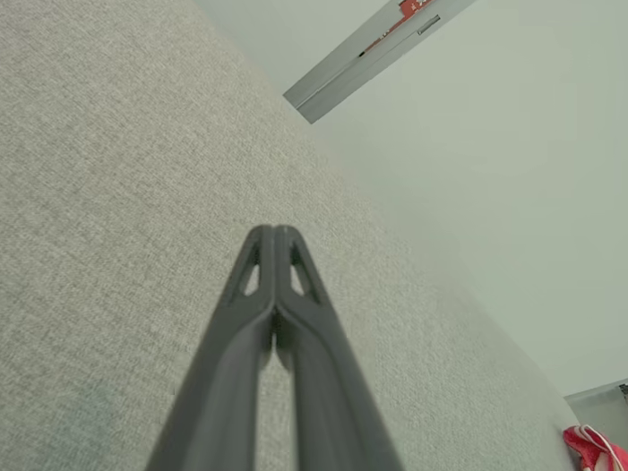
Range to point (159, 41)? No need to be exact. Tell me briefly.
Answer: I'd say 11 inches.
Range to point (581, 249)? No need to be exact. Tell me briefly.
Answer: Point (581, 249) sits about 34 inches away.
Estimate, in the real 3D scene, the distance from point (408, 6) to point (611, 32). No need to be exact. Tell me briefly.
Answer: About 11 inches, straight-line.
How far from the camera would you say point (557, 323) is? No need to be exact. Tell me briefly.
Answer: The camera is 39 inches from point (557, 323).
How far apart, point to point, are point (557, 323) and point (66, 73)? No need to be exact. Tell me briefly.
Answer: I'd say 41 inches.
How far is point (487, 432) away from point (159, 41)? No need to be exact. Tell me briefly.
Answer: I get 15 inches.
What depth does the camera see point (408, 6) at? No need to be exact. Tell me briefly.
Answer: 24 inches.
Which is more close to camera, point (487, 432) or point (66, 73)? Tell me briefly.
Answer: Point (66, 73) sits closer.
